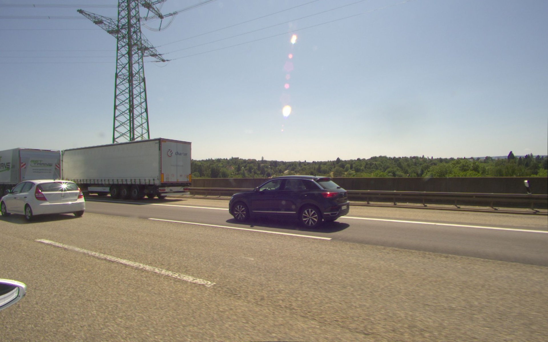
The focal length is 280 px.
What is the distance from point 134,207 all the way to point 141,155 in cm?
549

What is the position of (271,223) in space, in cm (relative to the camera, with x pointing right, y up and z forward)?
(-8, -149, 928)

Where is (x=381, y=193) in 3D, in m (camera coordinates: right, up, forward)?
(5.48, -0.85, 14.37)

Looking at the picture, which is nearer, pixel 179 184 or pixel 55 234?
pixel 55 234

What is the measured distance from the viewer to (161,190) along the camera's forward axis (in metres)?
18.2

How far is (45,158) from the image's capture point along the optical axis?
69.6 feet

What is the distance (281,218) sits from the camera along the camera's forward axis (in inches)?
341

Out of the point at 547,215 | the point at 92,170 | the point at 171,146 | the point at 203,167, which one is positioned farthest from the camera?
the point at 92,170

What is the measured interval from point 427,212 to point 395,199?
2958 millimetres

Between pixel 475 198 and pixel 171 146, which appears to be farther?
pixel 171 146

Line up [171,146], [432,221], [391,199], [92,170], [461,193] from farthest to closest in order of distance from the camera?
1. [92,170]
2. [171,146]
3. [391,199]
4. [461,193]
5. [432,221]

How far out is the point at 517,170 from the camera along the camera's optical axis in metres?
70.4

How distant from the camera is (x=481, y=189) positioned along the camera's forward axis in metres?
13.2

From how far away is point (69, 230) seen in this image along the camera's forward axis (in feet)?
27.0

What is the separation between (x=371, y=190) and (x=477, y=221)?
6.38 m

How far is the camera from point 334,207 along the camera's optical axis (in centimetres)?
797

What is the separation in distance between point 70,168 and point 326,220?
25469 millimetres

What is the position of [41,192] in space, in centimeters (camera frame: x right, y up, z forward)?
(-849, -56, 1022)

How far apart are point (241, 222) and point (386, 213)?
6223 mm

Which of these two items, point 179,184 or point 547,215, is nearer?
point 547,215

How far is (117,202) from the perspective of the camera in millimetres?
17549

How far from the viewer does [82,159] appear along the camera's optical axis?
921 inches

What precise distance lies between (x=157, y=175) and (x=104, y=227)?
389 inches
